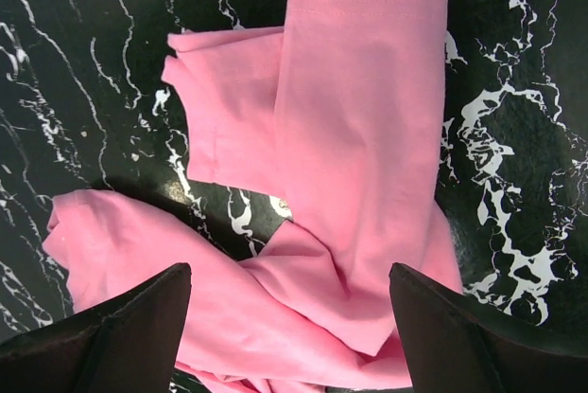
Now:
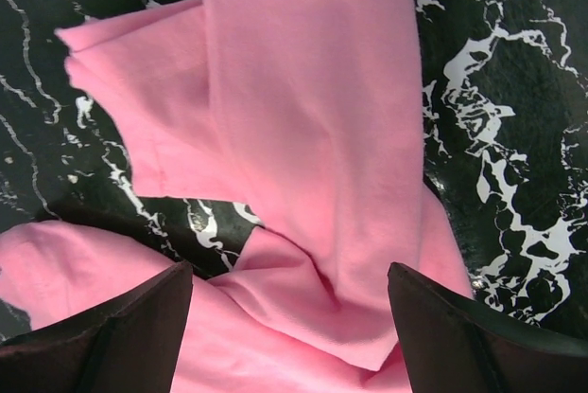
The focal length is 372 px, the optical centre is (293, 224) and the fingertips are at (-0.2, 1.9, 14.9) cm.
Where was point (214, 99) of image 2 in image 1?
[278, 105]
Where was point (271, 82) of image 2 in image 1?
[326, 98]
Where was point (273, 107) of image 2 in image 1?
[325, 118]
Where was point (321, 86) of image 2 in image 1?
[365, 107]
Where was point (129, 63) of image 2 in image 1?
[219, 67]
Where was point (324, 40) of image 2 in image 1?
[373, 72]
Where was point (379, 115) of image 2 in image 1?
[407, 135]
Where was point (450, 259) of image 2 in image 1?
[449, 268]
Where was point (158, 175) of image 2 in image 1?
[211, 163]
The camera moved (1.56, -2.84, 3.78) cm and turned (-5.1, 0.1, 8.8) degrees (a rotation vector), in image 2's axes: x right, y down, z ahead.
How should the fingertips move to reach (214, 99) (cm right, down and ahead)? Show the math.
Match in image 1: (278, 105)
Lens distortion: small
Corrected for the turn = (278, 105) rotated by (5.1, -0.1, -8.8) degrees = (256, 71)
Parallax in x = 256 - 214 = 42 px
Pixels from centre = 256 - 293 = -37 px
Depth = (focal length · move right - pixels from centre · move ahead) / parallax = (372 · 1.56 - (-37) · 3.78) / 42 = (580.32 - (-139.86)) / 42 = 720.18 / 42 = 17.1 cm
Right of the camera = (x - centre x) · depth / focal length = (214 - 293) · 17.1 / 372 = -3.6 cm
Down from the camera = (y - centre y) · depth / focal length = (99 - 224) · 17.1 / 372 = -5.7 cm
Offset = (right, down, depth) - fingertips = (-3.6, -5.7, 17.1) - (-0.2, 1.9, 14.9) = (-3.4, -7.6, 2.2) cm
Between the fingers? no
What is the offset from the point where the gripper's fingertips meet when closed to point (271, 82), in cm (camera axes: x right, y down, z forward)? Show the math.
Match in image 1: (326, 98)
Lens distortion: small
Corrected for the turn = (326, 98) rotated by (5.1, -0.1, -8.8) degrees = (304, 56)
Parallax in x = 304 - 271 = 33 px
Pixels from centre = 304 - 293 = 11 px
Depth = (focal length · move right - pixels from centre · move ahead) / parallax = (372 · 1.56 - 11 · 3.78) / 33 = (580.32 - 41.58) / 33 = 538.74 / 33 = 16.3 cm
Right of the camera = (x - centre x) · depth / focal length = (271 - 293) · 16.3 / 372 = -1.0 cm
Down from the camera = (y - centre y) · depth / focal length = (82 - 224) · 16.3 / 372 = -6.2 cm
Offset = (right, down, depth) - fingertips = (-1.0, -6.2, 16.3) - (-0.2, 1.9, 14.9) = (-0.8, -8.1, 1.4) cm
Between the fingers? no
